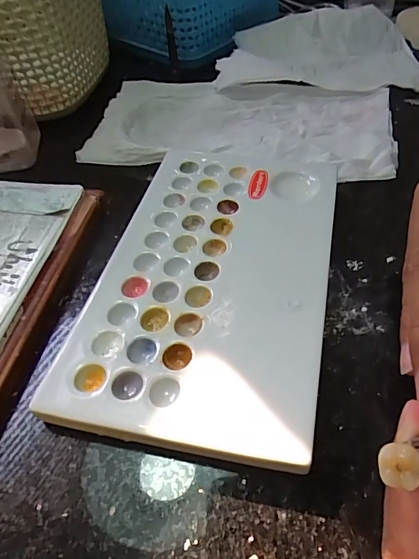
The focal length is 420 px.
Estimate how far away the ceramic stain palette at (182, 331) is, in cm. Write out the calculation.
Endpoints: (201, 154), (168, 449)
Physical span ≈ 13.0 cm
Span in the image = sqrt((201 - 168)^2 + (449 - 154)^2) = 297 px
Depth = focal length * physical span / span in the image = 420 * 13.0 / 297 = 18.4 cm
